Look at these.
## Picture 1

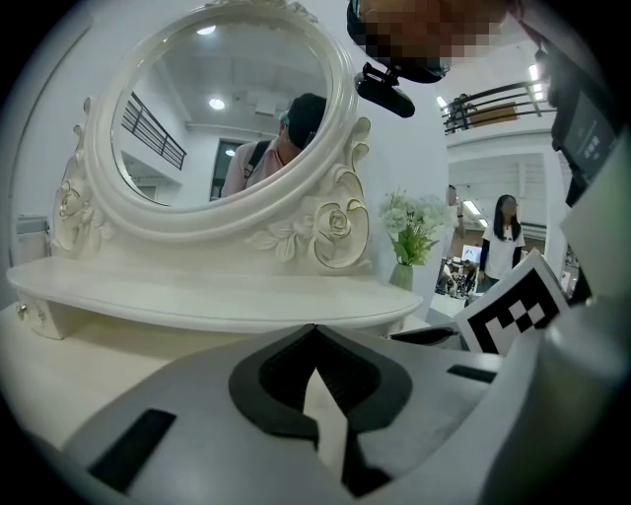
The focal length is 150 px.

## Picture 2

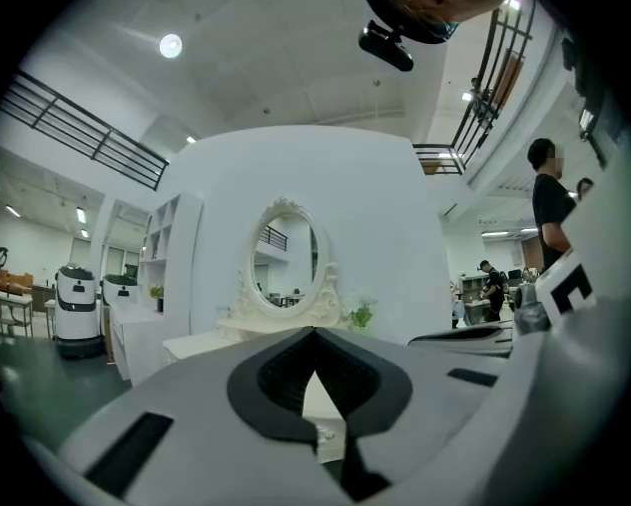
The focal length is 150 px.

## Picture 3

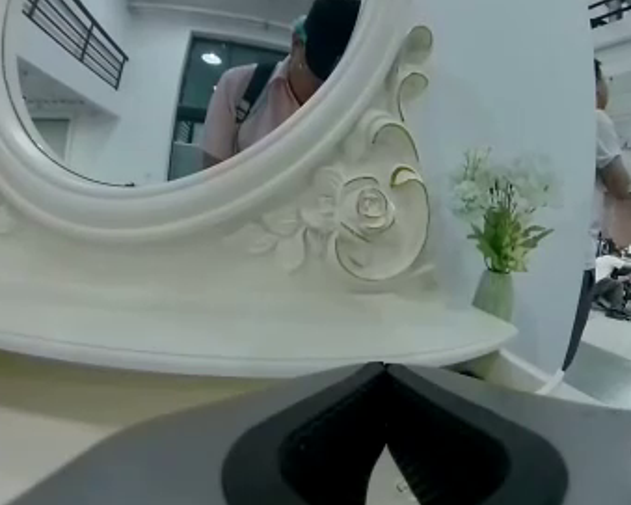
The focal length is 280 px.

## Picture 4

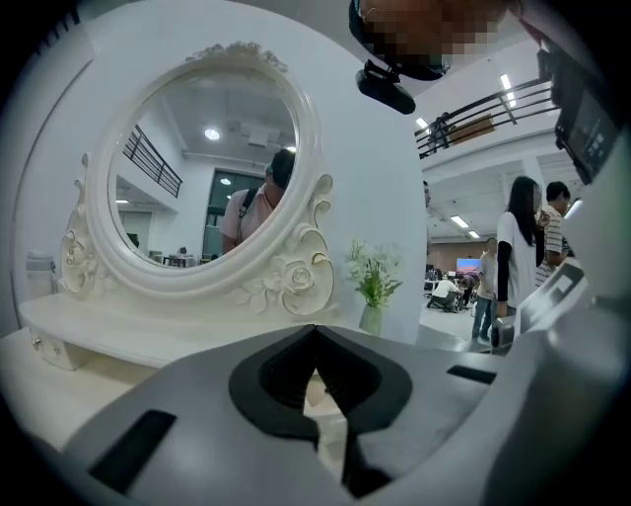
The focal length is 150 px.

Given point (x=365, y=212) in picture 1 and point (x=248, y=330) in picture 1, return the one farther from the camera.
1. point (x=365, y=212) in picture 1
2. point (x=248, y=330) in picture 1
1. point (x=365, y=212) in picture 1
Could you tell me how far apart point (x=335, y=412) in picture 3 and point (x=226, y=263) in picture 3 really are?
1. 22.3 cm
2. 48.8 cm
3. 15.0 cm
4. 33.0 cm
1. 22.3 cm
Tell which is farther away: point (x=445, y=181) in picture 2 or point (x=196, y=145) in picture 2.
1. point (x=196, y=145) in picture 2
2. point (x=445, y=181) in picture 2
2. point (x=445, y=181) in picture 2
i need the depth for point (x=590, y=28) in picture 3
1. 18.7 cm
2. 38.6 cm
2. 38.6 cm
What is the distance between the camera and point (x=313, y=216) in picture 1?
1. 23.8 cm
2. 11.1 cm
1. 23.8 cm
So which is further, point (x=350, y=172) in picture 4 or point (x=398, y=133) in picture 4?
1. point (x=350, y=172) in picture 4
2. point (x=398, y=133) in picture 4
2. point (x=398, y=133) in picture 4
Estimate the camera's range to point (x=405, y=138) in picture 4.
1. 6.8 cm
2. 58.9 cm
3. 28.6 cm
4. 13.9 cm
2. 58.9 cm
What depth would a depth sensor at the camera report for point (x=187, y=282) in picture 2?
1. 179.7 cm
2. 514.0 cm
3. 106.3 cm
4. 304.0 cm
3. 106.3 cm
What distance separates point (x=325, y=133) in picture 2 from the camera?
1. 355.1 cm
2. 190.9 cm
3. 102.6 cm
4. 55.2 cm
3. 102.6 cm
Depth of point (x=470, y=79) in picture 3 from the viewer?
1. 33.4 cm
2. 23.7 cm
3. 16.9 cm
1. 33.4 cm
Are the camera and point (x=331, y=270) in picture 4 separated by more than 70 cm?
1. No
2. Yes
1. No
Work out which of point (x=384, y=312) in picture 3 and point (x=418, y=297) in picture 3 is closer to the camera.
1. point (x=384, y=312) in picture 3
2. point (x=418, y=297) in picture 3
1. point (x=384, y=312) in picture 3
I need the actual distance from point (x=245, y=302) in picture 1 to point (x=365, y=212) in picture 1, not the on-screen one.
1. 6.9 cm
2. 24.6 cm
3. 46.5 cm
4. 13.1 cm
2. 24.6 cm
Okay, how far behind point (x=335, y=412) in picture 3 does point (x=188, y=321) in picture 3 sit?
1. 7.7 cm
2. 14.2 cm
2. 14.2 cm
